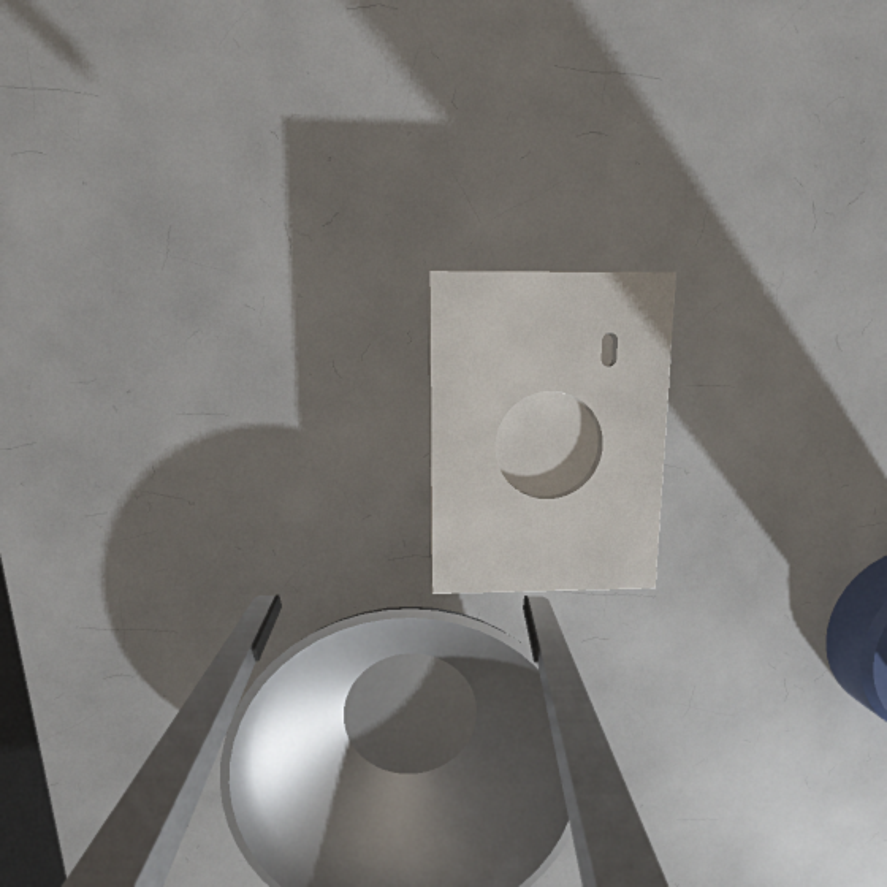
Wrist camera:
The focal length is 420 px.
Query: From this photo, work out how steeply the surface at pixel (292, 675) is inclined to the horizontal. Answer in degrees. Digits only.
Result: 46
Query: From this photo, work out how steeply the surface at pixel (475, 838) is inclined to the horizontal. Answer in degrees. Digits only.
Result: 41
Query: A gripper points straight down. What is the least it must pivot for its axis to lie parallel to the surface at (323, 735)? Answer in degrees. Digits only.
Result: 58
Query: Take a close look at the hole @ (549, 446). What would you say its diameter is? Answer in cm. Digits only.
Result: 4
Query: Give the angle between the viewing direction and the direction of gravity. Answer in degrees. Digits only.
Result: 8
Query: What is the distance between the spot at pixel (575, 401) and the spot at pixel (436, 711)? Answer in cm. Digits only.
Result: 16
